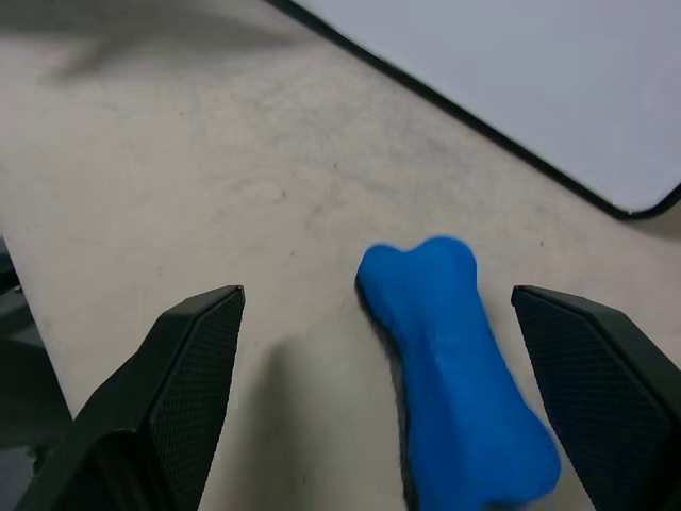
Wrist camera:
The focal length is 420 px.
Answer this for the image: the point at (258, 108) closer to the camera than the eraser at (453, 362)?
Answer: No.
